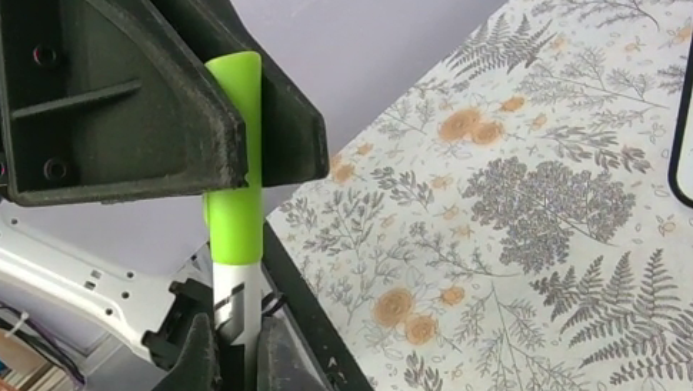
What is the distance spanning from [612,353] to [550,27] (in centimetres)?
38.3

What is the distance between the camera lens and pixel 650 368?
16.05 inches

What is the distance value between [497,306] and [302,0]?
419 millimetres

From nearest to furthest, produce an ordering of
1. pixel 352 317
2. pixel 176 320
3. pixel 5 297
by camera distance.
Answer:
pixel 176 320, pixel 352 317, pixel 5 297

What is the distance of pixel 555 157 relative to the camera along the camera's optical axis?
570 mm

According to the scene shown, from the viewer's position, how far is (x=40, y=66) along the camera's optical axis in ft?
0.50

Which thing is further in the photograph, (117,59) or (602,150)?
(602,150)

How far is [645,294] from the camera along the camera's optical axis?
444mm

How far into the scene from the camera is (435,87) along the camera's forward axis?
73.9cm

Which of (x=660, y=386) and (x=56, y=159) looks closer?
(x=56, y=159)

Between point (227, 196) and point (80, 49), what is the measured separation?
0.07m

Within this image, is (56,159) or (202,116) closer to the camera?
(202,116)

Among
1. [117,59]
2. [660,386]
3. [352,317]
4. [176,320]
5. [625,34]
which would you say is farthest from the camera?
[625,34]

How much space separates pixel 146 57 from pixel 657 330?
0.40 m

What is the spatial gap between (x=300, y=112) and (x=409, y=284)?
0.46 meters

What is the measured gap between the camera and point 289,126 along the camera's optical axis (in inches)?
4.74

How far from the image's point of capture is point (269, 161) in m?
0.12

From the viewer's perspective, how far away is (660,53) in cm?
58.2

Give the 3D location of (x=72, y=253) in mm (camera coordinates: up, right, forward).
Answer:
(-46, -223, 473)

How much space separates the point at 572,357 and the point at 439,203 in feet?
0.69

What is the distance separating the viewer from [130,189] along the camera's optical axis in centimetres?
13.0

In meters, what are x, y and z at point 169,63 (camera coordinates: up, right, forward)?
(0.026, -0.034, 0.118)

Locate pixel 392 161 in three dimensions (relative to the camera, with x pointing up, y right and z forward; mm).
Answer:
(35, 46, 694)
